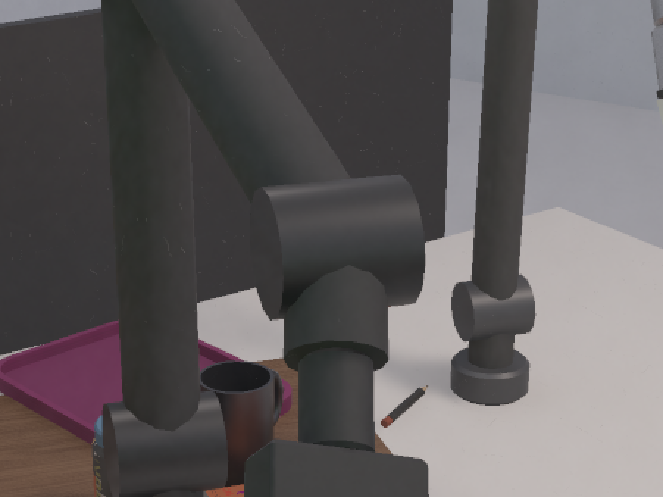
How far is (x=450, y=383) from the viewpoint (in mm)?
1806

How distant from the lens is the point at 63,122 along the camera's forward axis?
212.3 centimetres

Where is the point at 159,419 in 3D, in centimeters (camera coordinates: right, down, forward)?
(-13.0, 12.9, 133.3)

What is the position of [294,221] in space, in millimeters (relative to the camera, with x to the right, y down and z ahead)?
(-21, -15, 986)

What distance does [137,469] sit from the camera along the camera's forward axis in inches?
52.31

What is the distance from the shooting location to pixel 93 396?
1777 millimetres

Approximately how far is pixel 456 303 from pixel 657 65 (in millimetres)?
488

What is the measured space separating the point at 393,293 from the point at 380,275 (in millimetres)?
17

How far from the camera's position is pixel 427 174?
2.502m

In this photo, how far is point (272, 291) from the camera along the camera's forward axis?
101.0 centimetres

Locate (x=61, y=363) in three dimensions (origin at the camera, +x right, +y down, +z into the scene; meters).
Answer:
(-0.283, 0.121, 1.848)

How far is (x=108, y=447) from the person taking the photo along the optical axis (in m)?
1.371

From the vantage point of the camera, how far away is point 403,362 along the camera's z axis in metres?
1.870

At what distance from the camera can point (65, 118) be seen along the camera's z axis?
2122 millimetres
